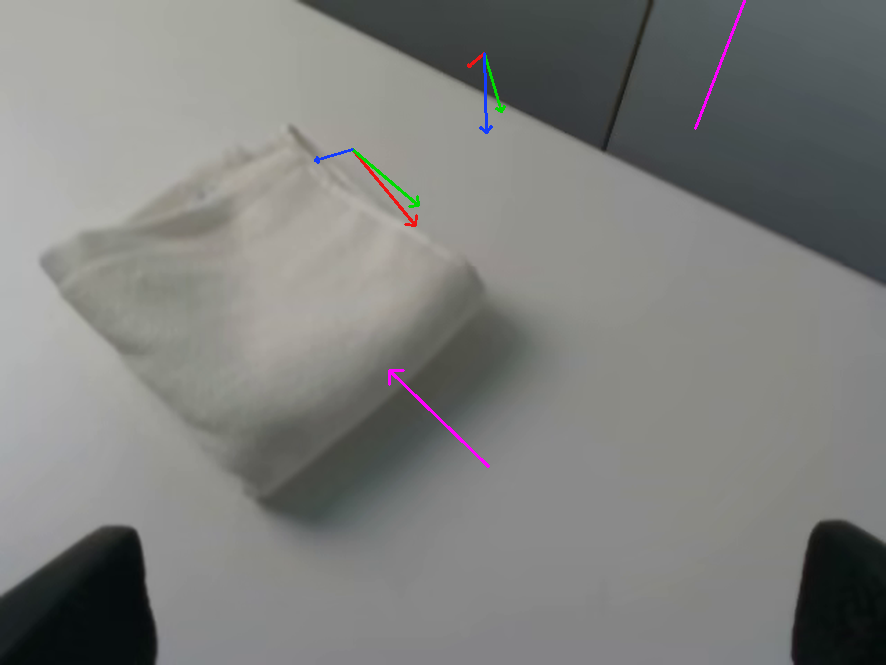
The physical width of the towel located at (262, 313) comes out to 0.16 meters.
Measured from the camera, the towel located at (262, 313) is 0.43 meters away.
